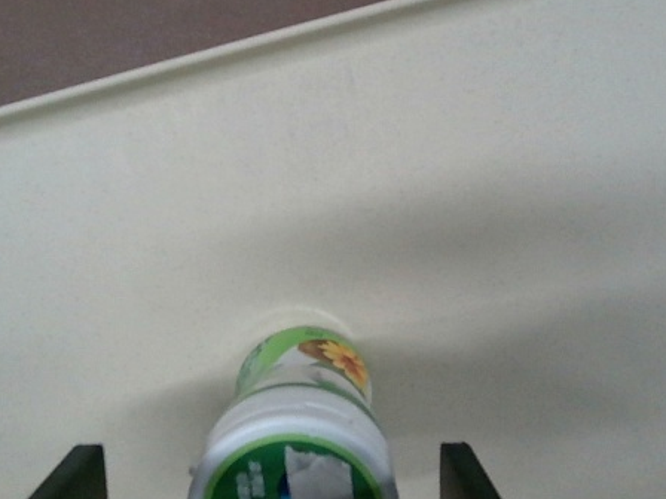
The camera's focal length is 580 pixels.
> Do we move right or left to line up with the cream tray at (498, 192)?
right
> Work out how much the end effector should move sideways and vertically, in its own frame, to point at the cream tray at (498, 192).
right 3.1 inches, up 2.7 inches
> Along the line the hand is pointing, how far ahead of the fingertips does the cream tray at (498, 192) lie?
around 2.7 inches
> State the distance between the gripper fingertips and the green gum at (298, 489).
around 0.7 inches
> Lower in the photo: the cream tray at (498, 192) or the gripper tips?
the gripper tips
